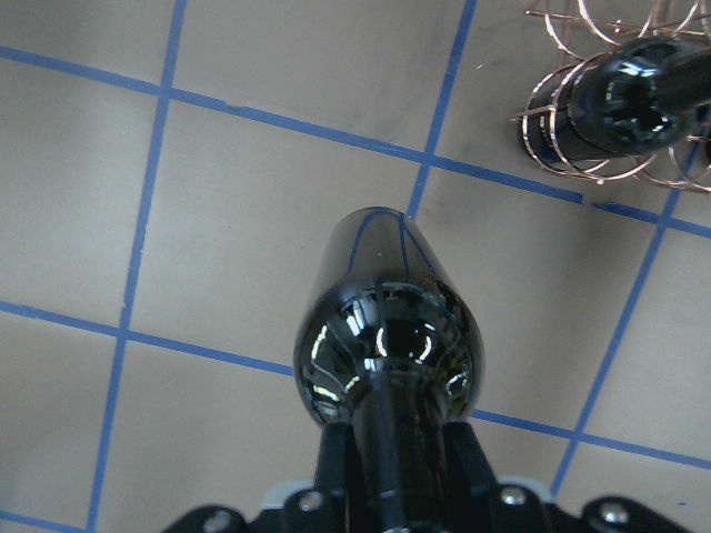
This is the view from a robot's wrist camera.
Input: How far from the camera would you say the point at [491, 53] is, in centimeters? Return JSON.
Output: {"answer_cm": 45.5}
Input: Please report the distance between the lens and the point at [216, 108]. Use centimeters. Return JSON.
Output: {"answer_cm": 46.4}
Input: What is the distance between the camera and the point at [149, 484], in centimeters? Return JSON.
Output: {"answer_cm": 55.5}
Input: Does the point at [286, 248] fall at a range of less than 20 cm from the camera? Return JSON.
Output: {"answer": false}
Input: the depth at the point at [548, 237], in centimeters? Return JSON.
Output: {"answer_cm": 49.4}
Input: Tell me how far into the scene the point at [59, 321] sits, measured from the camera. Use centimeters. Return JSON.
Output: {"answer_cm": 51.0}
